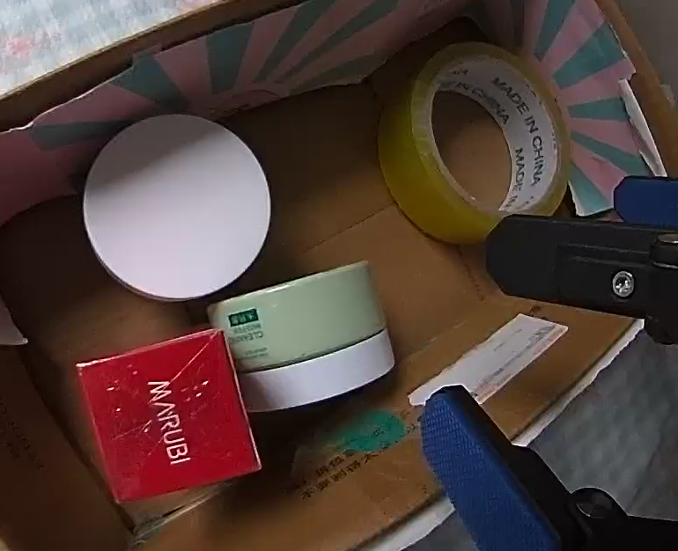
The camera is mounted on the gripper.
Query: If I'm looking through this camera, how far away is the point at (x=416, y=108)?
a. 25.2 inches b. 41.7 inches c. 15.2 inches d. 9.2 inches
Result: d. 9.2 inches
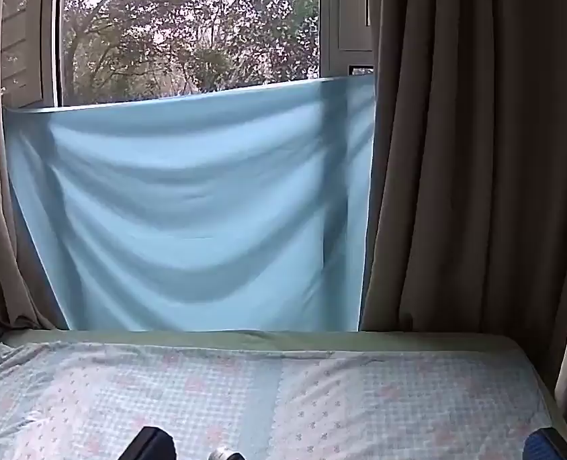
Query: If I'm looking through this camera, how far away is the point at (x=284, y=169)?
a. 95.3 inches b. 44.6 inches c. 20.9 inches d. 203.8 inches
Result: b. 44.6 inches
